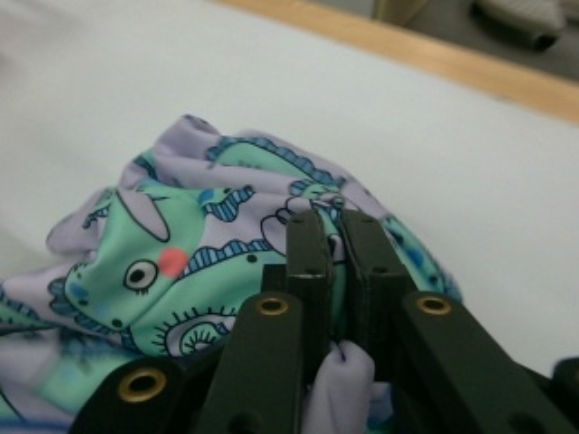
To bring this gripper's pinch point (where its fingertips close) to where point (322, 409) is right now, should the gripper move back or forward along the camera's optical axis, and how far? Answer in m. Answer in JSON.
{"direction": "back", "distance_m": 0.040}

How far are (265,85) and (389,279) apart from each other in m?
0.260

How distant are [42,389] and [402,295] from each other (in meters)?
0.123

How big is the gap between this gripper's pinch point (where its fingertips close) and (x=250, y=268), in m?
0.034

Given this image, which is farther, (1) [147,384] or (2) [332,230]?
(2) [332,230]

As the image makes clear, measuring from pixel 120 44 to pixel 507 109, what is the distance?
0.326 m

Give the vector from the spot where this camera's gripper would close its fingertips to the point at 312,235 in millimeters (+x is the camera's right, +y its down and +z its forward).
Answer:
(-5, -2, -15)

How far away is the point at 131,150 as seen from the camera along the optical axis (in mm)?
262

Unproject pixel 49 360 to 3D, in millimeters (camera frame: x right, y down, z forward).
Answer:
(-84, 50, 138)

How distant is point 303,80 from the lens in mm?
313

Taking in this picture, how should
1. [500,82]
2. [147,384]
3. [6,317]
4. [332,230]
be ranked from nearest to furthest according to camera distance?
[147,384] < [332,230] < [6,317] < [500,82]

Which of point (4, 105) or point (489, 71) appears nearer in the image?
point (4, 105)

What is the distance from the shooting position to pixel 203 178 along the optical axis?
0.600 feet

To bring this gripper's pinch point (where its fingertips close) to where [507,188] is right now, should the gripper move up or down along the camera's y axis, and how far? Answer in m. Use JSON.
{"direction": "up", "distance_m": 0.024}

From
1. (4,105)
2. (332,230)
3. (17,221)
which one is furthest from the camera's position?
(4,105)

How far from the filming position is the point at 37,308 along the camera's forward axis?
136 mm

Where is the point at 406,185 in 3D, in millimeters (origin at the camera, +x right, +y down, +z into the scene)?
(73, -20, 244)

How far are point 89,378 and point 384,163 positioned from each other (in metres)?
0.199

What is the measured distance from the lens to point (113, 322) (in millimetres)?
134

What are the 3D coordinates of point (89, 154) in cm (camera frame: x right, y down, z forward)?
(-13.1, -4.1, 26.0)

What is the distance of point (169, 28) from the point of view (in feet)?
1.199

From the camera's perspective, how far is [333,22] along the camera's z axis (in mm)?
414

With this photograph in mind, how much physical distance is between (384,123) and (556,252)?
0.135 m

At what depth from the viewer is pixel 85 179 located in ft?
0.805

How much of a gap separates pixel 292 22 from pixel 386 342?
0.404m

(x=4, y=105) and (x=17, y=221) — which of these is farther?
(x=4, y=105)

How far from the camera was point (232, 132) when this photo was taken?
273mm
